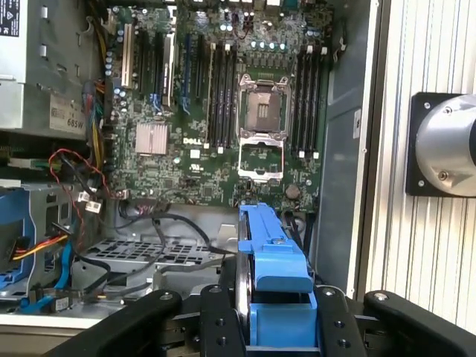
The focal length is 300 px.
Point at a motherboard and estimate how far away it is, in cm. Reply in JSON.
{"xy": [217, 83], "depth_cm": 42.7}
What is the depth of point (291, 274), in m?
0.102
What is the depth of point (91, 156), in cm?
37.6
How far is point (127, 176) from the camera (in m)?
0.436
